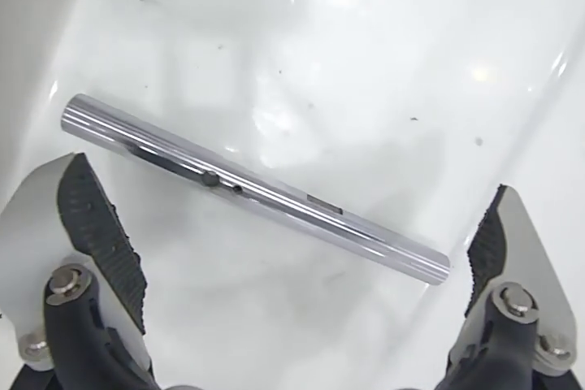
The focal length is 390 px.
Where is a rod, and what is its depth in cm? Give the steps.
Position in the image: (253, 197)
Edges: (64, 108), (449, 272)
Size in pixels = sqrt((449 - 64)^2 + (272 - 108)^2) = 418 px
True size: about 16.8 cm
Distance from the camera = focal length * true size / size in pixels = 390 * 16.8 / 418 = 15.7 cm
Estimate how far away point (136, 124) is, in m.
0.137
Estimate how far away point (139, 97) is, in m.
0.135
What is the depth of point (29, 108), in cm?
12.8
